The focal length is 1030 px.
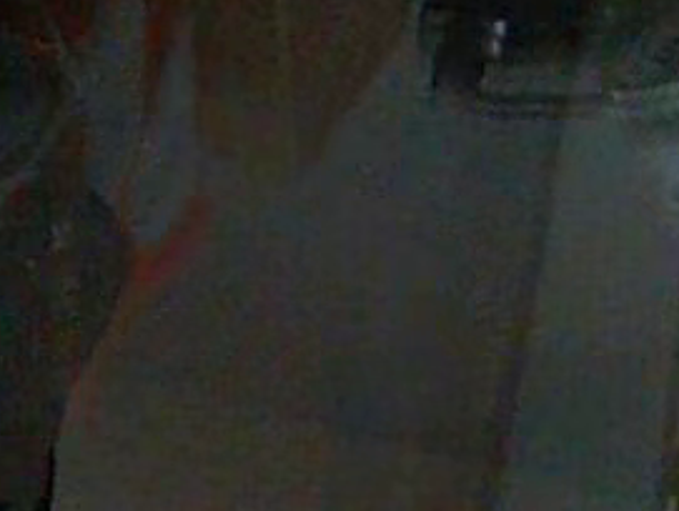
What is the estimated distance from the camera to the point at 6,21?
0.957ft

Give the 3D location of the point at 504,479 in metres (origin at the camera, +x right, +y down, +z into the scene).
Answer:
(0.040, 0.054, 0.251)

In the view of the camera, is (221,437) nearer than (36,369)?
No

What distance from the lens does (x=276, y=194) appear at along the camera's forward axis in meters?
0.275

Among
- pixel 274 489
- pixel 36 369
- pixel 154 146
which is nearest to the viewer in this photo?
pixel 36 369

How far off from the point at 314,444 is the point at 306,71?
0.345ft

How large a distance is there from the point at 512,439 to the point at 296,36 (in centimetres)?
12.8

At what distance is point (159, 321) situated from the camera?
262mm

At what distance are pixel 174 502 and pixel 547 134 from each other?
0.458ft

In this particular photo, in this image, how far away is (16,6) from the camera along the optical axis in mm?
293

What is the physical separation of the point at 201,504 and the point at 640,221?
13.6 cm

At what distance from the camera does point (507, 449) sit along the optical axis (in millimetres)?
254

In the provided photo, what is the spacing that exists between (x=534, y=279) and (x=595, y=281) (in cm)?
1.6

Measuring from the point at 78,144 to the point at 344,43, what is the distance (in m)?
0.081

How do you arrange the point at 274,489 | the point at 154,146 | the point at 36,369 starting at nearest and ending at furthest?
the point at 36,369 < the point at 274,489 < the point at 154,146

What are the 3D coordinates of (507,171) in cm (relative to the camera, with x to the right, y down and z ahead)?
(4.6, -2.3, 28.0)

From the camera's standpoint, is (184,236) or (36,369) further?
(184,236)

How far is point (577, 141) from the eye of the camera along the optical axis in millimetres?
284

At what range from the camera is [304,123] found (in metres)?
0.283

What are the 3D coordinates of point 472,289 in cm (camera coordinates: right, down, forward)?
(3.5, 0.9, 26.8)

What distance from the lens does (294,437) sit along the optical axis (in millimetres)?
253

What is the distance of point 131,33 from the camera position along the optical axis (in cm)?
29.1
